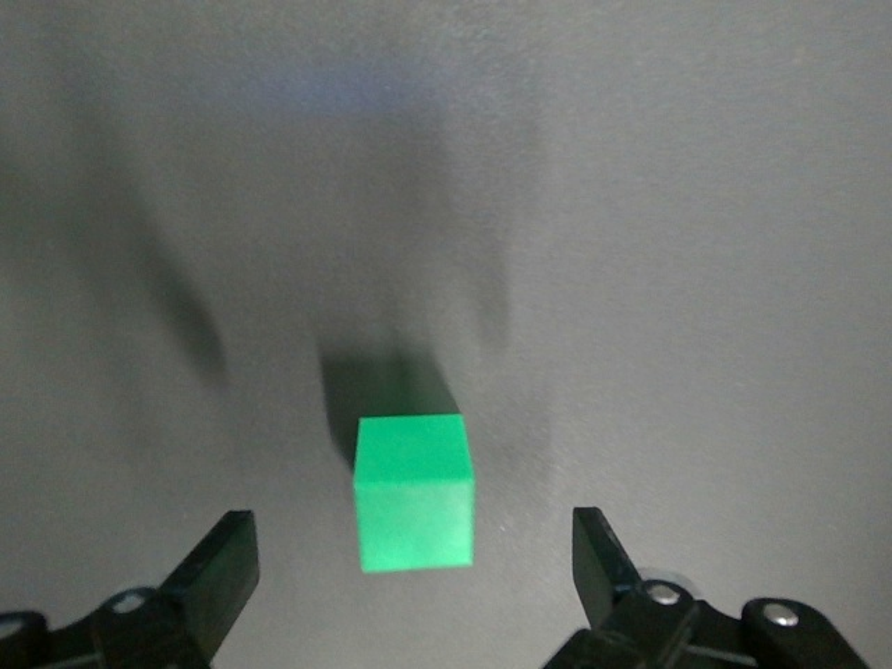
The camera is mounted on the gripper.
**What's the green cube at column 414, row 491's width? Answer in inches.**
1.3 inches

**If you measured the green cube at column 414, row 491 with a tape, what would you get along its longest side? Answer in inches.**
1.9 inches

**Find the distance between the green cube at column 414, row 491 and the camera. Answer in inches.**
6.0 inches

